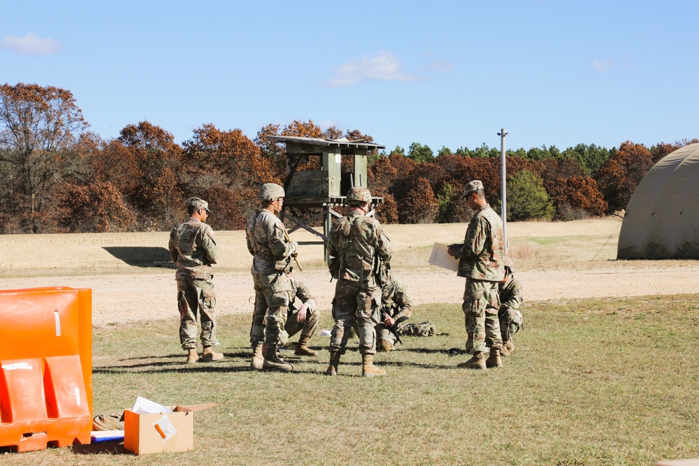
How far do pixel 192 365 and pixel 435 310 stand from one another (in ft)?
20.2

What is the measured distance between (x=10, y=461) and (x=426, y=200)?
48.4 meters

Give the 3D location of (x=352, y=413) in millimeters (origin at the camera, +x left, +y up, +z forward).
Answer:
(-29, -1662, 7004)

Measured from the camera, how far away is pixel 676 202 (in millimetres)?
26078

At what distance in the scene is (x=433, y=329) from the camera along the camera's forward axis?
12039 millimetres

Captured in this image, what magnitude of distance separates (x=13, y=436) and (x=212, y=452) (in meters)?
1.48

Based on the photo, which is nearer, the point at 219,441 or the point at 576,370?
the point at 219,441

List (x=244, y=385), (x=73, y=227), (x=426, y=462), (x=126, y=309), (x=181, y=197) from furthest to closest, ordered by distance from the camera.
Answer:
(x=181, y=197)
(x=73, y=227)
(x=126, y=309)
(x=244, y=385)
(x=426, y=462)

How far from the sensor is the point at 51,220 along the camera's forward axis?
119 ft

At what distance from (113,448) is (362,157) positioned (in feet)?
72.8

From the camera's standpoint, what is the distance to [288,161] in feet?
88.9

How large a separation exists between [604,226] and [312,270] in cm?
2810

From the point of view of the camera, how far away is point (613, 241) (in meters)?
39.8

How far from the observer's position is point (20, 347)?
19.4ft

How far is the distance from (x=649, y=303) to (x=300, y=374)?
850 cm

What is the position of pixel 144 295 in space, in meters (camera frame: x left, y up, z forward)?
(4.79, -1.47, 17.81)

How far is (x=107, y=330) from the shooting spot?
12977 mm

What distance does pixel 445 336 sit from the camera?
1193 cm

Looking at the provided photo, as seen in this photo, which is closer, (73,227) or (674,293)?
(674,293)

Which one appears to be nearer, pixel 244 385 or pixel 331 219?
pixel 244 385

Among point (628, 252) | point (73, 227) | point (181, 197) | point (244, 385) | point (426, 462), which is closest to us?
point (426, 462)

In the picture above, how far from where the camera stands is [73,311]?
20.1 feet

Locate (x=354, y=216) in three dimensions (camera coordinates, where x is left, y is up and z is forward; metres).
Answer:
(-0.05, 0.20, 8.89)
